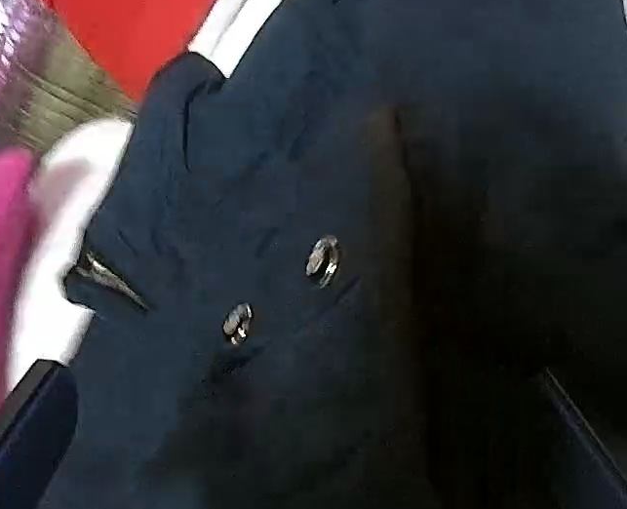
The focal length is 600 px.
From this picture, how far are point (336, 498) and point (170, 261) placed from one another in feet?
0.598

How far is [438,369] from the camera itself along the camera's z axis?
12.4 centimetres

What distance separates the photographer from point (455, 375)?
0.122 metres

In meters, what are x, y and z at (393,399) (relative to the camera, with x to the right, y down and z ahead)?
(0.016, 0.029, 0.118)

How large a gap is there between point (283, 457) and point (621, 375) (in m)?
0.075

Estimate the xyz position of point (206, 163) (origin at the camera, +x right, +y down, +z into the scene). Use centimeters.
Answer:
(-4.9, -4.1, 27.0)

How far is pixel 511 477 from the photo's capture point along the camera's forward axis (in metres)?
0.108

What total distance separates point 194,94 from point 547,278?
221 mm

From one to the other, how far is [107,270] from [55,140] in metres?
0.725

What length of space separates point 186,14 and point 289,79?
33.8 centimetres

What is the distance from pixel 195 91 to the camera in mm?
292

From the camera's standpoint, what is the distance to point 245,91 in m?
0.252

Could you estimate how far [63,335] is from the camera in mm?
447

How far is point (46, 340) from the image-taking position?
18.34 inches

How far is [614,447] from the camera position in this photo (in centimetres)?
8.3

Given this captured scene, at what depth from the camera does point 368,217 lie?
141 millimetres

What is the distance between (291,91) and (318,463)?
155mm

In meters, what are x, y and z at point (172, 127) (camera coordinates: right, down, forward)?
(-0.071, -0.063, 0.289)
